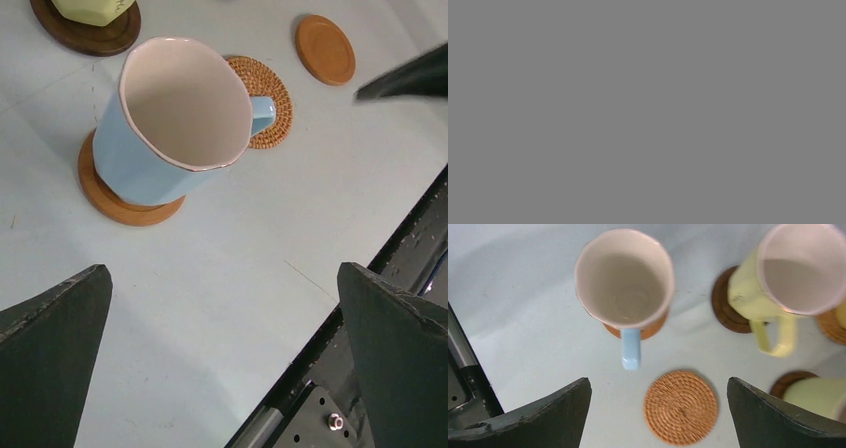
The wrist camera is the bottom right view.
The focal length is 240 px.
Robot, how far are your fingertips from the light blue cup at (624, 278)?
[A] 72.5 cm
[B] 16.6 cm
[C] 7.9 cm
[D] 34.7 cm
[B]
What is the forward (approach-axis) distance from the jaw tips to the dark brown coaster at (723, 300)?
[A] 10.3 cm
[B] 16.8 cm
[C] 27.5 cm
[B]
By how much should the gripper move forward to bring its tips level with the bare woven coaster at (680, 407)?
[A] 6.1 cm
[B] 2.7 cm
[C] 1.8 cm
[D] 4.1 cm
[A]
